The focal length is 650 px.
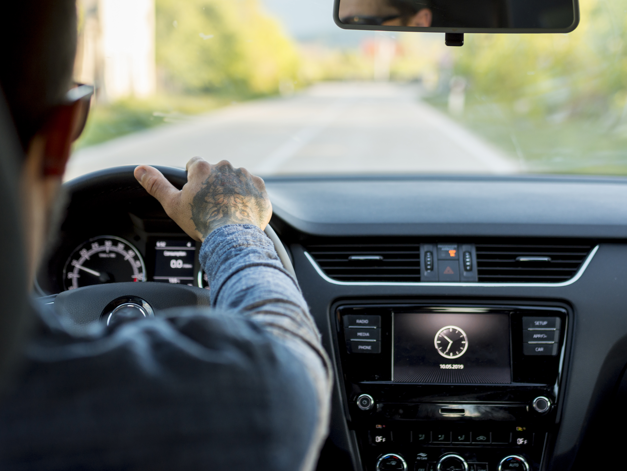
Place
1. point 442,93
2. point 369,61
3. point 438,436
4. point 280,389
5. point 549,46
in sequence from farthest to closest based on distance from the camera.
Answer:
point 442,93 → point 549,46 → point 369,61 → point 438,436 → point 280,389

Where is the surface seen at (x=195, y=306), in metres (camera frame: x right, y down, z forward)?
(-0.40, 0.24, 2.20)

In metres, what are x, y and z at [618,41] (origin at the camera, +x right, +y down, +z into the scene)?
(2.97, -1.88, 6.33)

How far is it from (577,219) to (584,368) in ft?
2.02

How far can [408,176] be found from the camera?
3.57 metres

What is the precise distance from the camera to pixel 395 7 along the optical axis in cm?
215

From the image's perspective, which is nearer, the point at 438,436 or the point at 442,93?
the point at 438,436

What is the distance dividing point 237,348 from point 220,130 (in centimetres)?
580

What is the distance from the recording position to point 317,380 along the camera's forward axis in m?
1.07

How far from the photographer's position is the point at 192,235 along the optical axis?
1.70 meters

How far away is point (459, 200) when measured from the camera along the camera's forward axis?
3.00 m

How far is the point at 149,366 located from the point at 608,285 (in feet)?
7.44

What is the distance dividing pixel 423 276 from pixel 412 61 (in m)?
2.28

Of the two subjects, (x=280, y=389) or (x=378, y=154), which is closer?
(x=280, y=389)

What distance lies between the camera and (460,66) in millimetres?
5080

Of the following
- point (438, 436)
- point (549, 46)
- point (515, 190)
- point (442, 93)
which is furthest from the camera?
point (442, 93)

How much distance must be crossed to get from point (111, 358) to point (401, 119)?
29.5ft

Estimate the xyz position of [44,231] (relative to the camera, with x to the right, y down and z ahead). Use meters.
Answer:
(-0.38, -0.01, 0.93)

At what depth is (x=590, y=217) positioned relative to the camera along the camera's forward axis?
274 cm

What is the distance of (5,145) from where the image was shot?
0.78 meters

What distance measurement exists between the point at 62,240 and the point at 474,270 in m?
1.64

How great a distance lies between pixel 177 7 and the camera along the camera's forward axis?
4003 millimetres

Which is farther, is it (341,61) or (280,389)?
(341,61)
